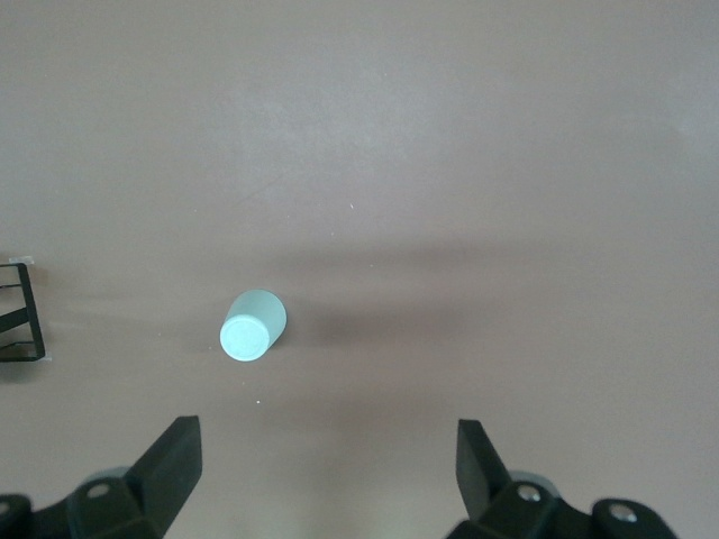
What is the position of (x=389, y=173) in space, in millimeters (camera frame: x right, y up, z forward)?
(33, 121, 539)

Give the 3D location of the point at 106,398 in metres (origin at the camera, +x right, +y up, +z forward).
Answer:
(-0.354, -0.175, 0.596)

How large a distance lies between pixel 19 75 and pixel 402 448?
0.677 meters

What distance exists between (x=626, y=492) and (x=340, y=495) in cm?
42.2

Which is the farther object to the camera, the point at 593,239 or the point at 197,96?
the point at 593,239

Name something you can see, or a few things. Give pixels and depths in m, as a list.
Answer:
- sage green cup (253,326): 0.484 m

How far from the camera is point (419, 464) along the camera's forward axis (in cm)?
62.2

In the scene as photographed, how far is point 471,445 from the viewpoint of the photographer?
0.430 feet

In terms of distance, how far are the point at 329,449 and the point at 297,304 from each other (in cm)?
21.8

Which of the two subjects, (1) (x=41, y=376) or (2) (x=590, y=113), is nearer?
(2) (x=590, y=113)

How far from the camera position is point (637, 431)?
61.6 cm

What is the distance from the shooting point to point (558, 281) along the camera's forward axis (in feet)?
1.869

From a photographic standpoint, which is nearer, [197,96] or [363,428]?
[197,96]

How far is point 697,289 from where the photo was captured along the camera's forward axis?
0.574m

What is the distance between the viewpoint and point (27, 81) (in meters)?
0.511

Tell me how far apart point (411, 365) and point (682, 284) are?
37.6cm

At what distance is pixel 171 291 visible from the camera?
0.566 m

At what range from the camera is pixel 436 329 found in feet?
1.907
